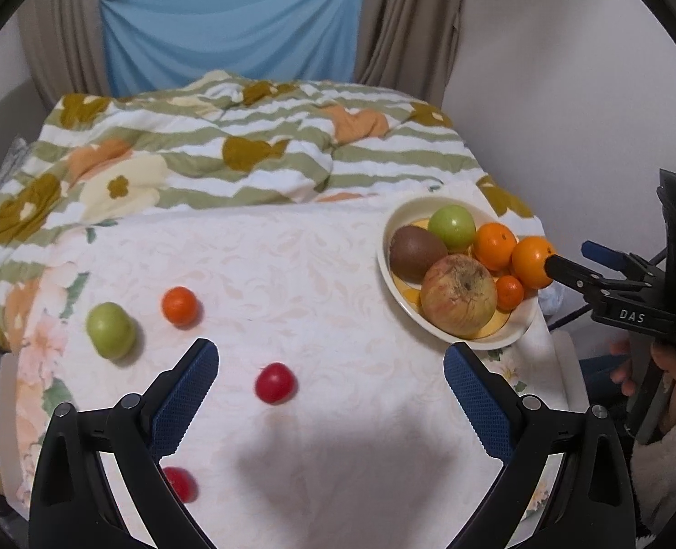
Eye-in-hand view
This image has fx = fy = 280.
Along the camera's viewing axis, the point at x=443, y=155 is 0.76m out.
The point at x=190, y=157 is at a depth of 0.60m.
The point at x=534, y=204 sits 0.73m from the camera.
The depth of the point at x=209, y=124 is 0.69m.
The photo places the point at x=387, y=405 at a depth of 0.22m.
